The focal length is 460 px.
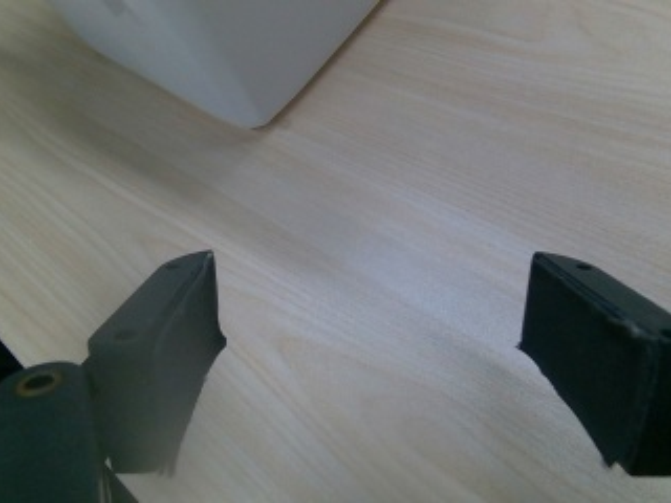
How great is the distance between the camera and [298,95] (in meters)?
0.210

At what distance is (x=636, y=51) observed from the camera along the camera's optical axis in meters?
0.177

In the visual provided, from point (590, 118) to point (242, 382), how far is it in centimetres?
16.1

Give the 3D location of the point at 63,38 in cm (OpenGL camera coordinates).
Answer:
(-17.0, 13.4, -28.2)

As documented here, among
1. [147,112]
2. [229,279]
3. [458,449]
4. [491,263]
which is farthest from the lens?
[147,112]

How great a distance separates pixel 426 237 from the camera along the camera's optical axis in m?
0.167

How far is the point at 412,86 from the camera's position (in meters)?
0.197

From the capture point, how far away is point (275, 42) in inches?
7.00

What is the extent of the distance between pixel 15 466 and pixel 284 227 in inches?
5.47

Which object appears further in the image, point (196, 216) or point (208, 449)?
point (196, 216)

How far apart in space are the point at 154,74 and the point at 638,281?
0.714 feet

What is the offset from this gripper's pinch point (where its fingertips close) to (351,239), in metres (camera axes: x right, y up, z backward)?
(-0.002, 0.011, -0.061)

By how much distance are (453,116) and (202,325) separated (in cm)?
14.0

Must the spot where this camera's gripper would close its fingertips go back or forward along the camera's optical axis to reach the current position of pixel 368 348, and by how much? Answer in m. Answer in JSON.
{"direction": "forward", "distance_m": 0.043}

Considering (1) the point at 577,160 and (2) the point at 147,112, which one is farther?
(2) the point at 147,112

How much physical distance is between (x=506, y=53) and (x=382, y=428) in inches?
6.23

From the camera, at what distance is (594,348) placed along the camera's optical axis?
81 mm

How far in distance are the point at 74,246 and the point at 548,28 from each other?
229mm

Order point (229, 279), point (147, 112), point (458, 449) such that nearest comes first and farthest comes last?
point (458, 449), point (229, 279), point (147, 112)

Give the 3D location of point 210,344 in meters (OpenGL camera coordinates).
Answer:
(-0.026, -0.020, -0.095)

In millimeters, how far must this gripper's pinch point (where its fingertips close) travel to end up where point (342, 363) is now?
54

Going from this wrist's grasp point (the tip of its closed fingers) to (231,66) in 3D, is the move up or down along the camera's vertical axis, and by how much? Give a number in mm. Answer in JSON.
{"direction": "up", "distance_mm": 75}

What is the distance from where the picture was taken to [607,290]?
0.083m

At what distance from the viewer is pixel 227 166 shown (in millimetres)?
203

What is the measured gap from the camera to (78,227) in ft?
0.693

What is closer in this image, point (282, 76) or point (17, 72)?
point (282, 76)

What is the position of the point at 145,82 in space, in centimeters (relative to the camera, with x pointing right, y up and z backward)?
(-10.2, 9.1, -24.3)
